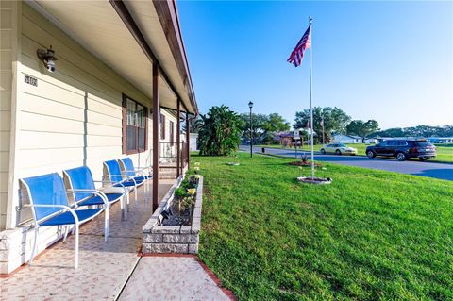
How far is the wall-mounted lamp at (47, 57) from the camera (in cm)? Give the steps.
Opposite edges: (41, 48), (53, 72)
Physical size ≈ 31.5 cm
Size in the image = sqrt((53 - 41)^2 + (72 - 48)^2) = 27 px
Focal length ≈ 230 px
Distance from the camera = focal length * physical size / size in the image = 230 * 31.5 / 27 = 268.3 cm
